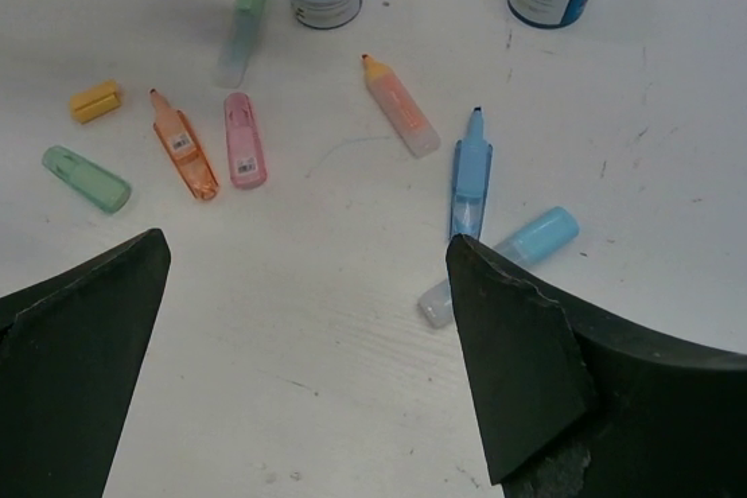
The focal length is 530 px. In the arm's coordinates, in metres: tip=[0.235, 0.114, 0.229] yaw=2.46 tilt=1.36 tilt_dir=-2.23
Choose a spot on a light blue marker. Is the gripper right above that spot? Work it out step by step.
Light blue marker: at (544, 237)
Spot straight below the gripper: (357, 364)
Error right in the image ~ 0.127 m
Error up in the image ~ 0.077 m
Image right, in the arm's axes = (cos(yaw), sin(yaw)) = (cos(2.46), sin(2.46)) = (-0.777, 0.630)
Image up, in the arm's axes = (-sin(yaw), cos(yaw)) = (-0.630, -0.777)
Move = error right * image right + error up * image up = 0.127 * (-0.777, 0.630) + 0.077 * (-0.630, -0.777) = (-0.147, 0.020) m
New position = tip + move = (0.235, 0.114) + (-0.147, 0.020) = (0.088, 0.134) m
Length of the move = sqrt((-0.147)**2 + 0.020**2) = 0.148 m
Lined up (within 0.02 m)? 0.148 >= 0.02, so no
